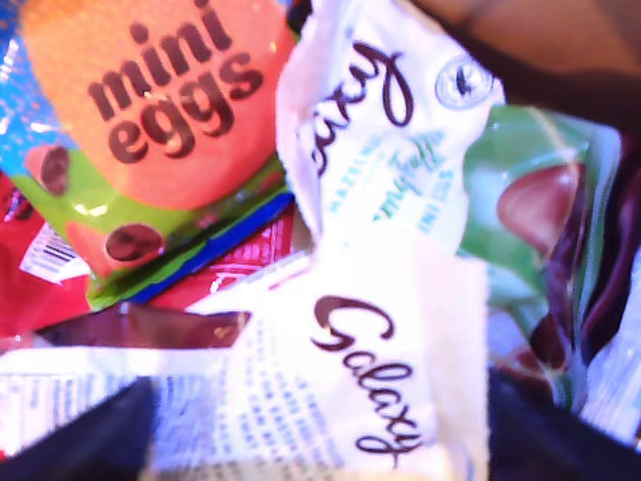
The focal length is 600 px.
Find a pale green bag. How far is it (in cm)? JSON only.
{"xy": [540, 227], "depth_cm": 12.4}
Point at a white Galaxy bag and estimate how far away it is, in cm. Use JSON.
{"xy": [313, 428], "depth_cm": 10.2}
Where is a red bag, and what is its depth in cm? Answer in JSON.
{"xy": [7, 267], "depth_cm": 18.0}
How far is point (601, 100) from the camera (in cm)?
15.3
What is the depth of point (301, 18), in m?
0.142
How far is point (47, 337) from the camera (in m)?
0.141
